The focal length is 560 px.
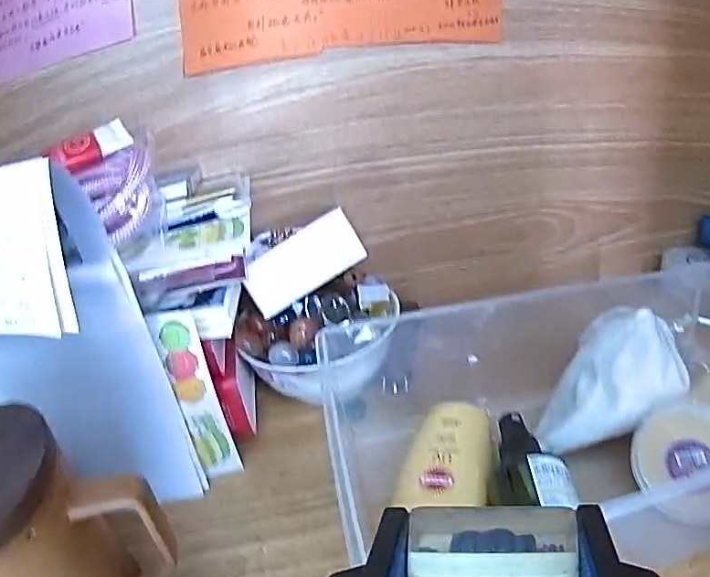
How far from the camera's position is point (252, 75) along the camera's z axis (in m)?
0.344

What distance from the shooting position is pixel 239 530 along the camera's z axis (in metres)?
0.285

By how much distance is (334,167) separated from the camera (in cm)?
38.1

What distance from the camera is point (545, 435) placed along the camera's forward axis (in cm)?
28.6

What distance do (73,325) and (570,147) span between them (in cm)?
35.1

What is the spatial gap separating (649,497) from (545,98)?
0.295m

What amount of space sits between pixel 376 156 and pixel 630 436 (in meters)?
0.247

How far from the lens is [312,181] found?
0.383m

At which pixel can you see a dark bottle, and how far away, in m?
(528, 464), 0.238 m

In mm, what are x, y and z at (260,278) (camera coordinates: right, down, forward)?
(-56, -7, 328)

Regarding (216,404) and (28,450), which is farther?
(216,404)

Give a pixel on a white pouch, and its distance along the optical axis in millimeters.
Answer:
[618, 367], 248 millimeters

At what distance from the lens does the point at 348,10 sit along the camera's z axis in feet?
1.086

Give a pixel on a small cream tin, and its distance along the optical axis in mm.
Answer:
[491,557], 94 mm

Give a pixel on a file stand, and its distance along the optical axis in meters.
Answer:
[119, 356], 0.273 meters

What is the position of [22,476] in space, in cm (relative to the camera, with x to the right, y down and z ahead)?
(-13.2, 6.2, 18.0)

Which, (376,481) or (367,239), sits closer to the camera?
(376,481)

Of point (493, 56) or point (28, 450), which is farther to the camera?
point (493, 56)

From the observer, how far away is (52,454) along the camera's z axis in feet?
0.654

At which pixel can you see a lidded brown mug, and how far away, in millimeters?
[30,512], 175 millimeters

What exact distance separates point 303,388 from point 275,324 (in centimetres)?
4.2

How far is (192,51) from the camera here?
1.076 feet

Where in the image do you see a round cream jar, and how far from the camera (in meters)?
(692, 453), 0.221 meters
